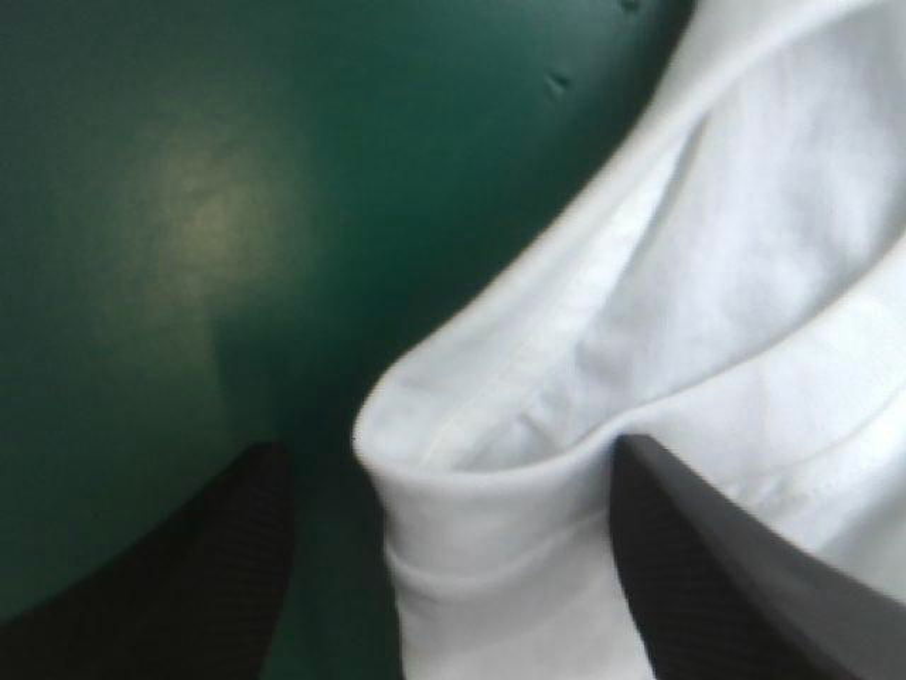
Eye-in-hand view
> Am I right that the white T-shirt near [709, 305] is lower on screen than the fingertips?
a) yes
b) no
b
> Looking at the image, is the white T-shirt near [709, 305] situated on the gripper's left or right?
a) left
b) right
b
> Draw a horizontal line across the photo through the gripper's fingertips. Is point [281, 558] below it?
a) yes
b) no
a
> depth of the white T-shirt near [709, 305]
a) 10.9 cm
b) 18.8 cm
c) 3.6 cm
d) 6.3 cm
a
